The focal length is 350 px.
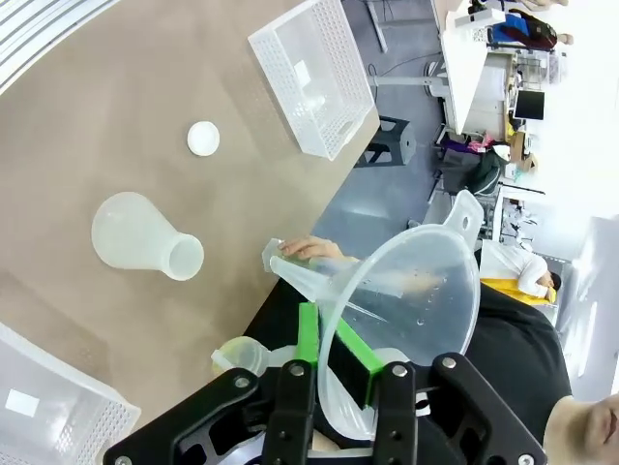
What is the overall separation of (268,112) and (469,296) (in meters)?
0.533

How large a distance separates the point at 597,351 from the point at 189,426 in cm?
456.8

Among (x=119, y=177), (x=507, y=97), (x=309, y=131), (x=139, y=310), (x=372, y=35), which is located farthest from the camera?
(x=507, y=97)

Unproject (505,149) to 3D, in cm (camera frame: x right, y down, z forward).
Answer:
(202.3, -93.3, 318.6)

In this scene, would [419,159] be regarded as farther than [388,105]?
Yes

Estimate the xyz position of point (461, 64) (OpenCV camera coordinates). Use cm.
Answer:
(78.5, -91.0, 155.3)

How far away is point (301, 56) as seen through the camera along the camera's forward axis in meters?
0.645

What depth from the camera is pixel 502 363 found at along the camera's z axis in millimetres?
487

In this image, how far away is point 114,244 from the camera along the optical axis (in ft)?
1.246

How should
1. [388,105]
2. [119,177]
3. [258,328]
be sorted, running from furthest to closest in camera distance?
1. [388,105]
2. [258,328]
3. [119,177]

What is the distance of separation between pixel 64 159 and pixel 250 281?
1.341 feet

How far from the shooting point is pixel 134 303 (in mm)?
472

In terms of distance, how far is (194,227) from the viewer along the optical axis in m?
0.537

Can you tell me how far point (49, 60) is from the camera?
29.5 centimetres

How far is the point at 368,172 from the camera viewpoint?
258.9 cm

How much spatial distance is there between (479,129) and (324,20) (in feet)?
10.993

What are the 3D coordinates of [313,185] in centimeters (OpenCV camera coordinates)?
(0.6, -11.8, 76.3)

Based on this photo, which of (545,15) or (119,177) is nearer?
(119,177)

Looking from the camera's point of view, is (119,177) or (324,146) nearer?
(119,177)

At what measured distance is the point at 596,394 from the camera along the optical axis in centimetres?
271.1

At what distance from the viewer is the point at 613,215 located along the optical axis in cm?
339.9

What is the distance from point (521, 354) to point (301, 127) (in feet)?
1.876

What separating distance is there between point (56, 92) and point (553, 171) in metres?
4.804
